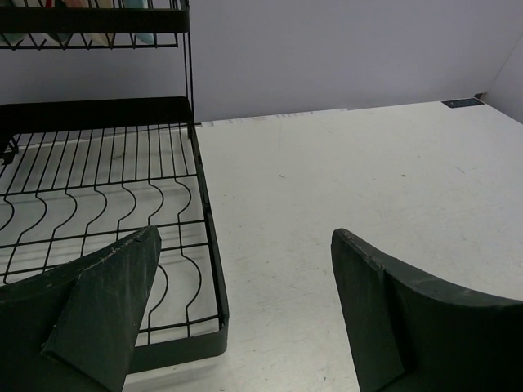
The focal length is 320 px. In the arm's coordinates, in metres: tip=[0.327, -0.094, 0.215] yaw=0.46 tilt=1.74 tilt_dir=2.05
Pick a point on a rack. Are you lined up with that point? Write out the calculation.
Rack: at (104, 171)
Where the gripper would land if it went straight down: (231, 390)
Gap right in the image ≈ -0.210 m
Gap up in the image ≈ 0.286 m
Image right, in the arm's axes = (cos(yaw), sin(yaw)) = (cos(0.46), sin(0.46)) = (0.896, 0.444)
Image up, in the arm's axes = (-sin(yaw), cos(yaw)) = (-0.444, 0.896)
Move = gap right · image right + gap up · image up = -0.210 · (0.896, 0.444) + 0.286 · (-0.444, 0.896) = (-0.315, 0.163) m
New position = tip + move = (0.327, -0.094) + (-0.315, 0.163) = (0.012, 0.069) m
Length of the move = √((-0.315)² + 0.163²) = 0.355 m
Lined up (within 0.02 m)? 0.355 ≥ 0.02, so no
